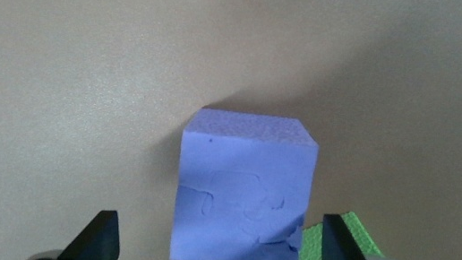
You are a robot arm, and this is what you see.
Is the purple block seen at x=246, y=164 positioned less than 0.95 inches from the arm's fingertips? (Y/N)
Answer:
N.
